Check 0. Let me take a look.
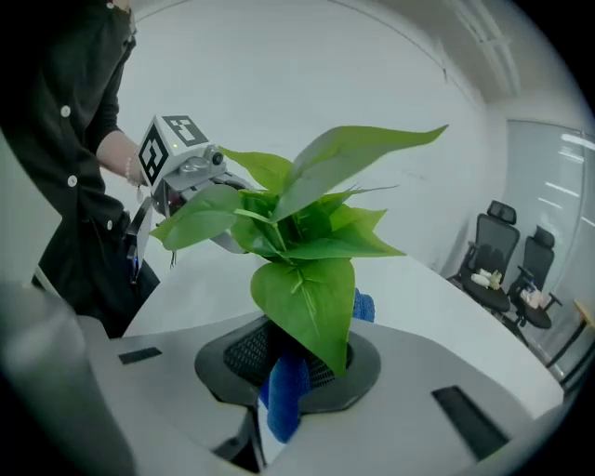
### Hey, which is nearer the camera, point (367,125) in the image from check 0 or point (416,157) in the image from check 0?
point (367,125) in the image from check 0

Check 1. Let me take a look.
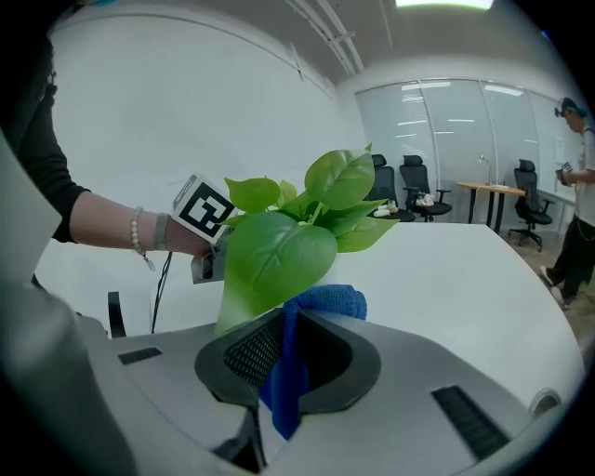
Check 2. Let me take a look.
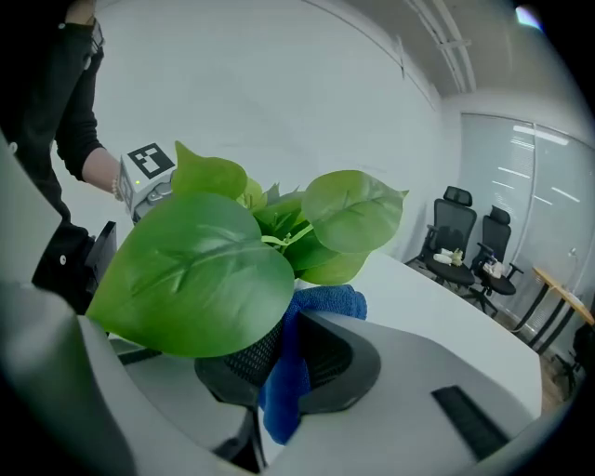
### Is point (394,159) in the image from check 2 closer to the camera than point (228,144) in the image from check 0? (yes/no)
no

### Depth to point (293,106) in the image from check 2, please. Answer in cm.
48.9

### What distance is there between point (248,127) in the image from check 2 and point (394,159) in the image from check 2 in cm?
105.8

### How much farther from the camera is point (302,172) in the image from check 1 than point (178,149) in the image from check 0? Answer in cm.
91.7

